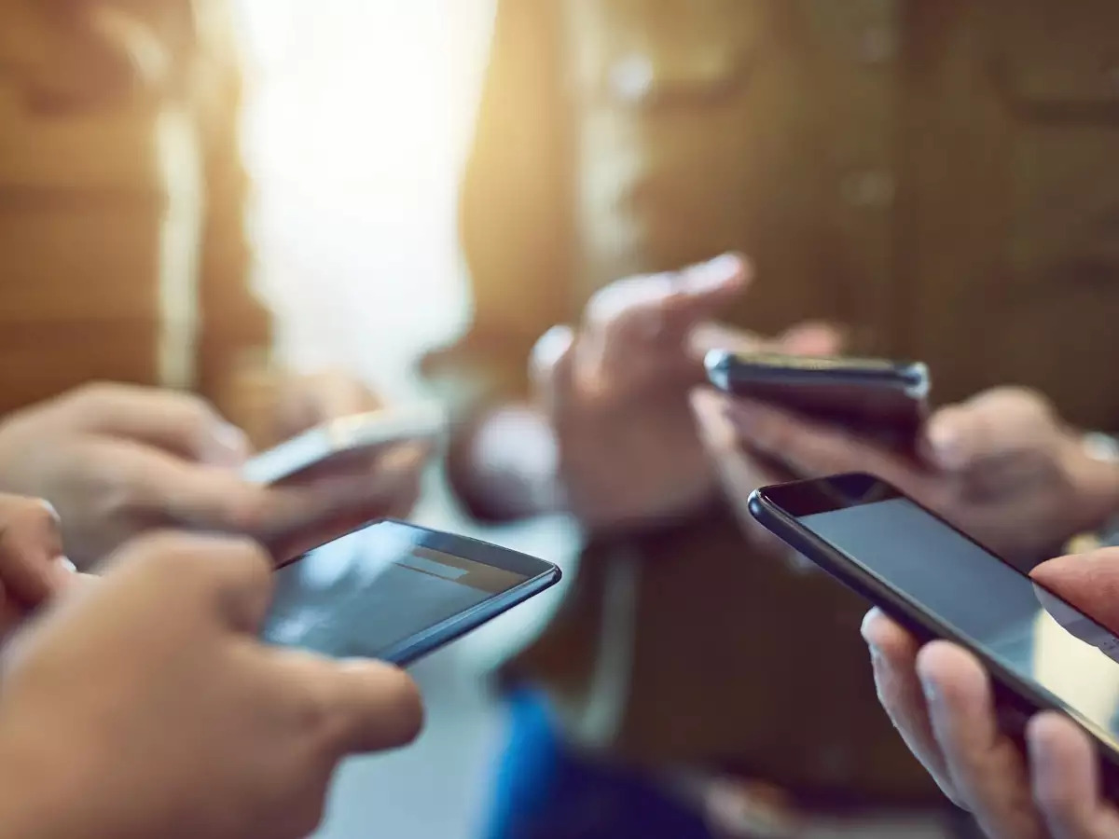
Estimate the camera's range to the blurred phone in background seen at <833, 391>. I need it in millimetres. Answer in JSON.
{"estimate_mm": 384}
